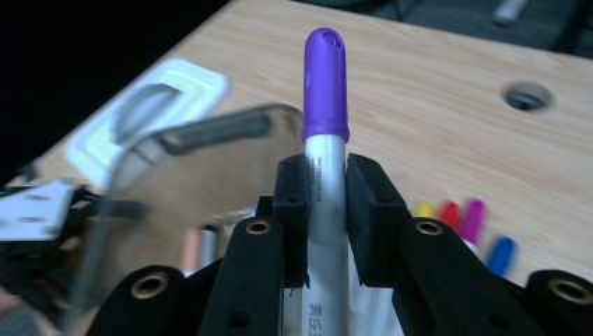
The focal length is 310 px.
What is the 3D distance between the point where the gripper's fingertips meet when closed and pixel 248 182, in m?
0.23

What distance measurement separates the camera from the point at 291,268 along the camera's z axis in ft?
0.26

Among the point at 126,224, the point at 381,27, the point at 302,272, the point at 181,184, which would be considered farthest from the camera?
the point at 381,27

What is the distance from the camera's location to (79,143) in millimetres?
463

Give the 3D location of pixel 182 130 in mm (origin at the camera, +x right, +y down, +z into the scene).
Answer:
(-96, -31, 256)

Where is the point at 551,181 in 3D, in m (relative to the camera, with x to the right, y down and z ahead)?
(0.247, 0.013, 0.291)

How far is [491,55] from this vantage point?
39.7 centimetres

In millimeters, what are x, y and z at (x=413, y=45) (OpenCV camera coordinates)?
(171, -178, 440)

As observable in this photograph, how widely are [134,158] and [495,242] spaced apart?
0.31 metres

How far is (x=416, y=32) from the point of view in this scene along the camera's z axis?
455mm

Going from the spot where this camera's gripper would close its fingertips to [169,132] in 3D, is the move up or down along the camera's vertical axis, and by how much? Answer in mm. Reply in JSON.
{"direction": "up", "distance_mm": 36}

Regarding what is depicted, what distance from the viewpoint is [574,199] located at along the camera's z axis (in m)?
0.28

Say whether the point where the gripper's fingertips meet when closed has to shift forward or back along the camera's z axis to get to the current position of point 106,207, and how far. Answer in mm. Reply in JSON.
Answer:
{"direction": "forward", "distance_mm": 107}

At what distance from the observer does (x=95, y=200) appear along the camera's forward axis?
336 mm

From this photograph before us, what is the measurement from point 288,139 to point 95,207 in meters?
0.24

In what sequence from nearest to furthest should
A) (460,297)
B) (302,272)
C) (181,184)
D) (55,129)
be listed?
(460,297)
(302,272)
(181,184)
(55,129)

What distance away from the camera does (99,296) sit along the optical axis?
197 millimetres

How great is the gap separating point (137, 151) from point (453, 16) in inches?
63.87

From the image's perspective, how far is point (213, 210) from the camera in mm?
353

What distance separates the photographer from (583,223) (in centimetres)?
26.5

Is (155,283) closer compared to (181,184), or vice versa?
(155,283)

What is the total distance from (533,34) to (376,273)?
162.7 cm

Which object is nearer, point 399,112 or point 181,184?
point 181,184

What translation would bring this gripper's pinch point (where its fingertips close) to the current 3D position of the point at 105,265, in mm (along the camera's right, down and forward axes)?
(-139, 60, 94)

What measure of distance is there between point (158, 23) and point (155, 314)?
2.680ft

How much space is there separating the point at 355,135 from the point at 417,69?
0.450ft
